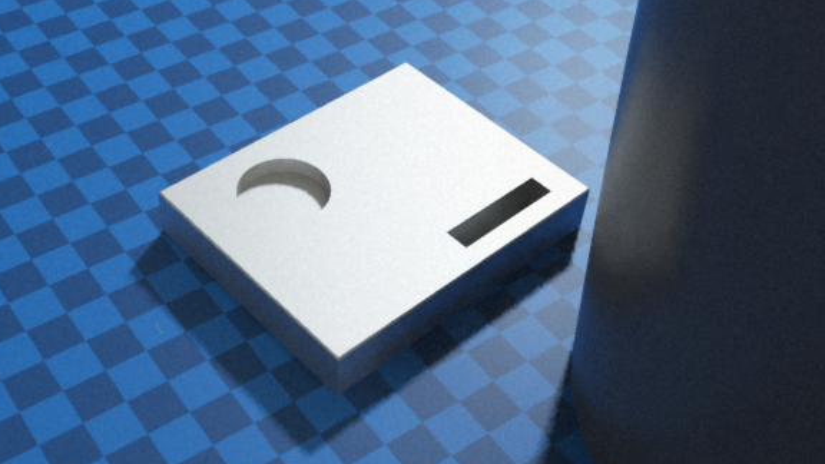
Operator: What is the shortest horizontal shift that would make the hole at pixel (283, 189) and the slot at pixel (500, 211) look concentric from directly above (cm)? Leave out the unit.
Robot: 6
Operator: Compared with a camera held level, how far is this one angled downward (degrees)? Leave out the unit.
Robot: 45
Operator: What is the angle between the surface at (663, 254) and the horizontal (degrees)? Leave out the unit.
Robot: 87
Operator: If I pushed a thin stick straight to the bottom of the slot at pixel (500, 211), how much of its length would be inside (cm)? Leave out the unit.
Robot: 1
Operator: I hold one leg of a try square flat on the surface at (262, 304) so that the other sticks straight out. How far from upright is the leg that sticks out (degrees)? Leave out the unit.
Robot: 90
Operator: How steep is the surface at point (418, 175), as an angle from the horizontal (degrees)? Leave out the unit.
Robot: 0
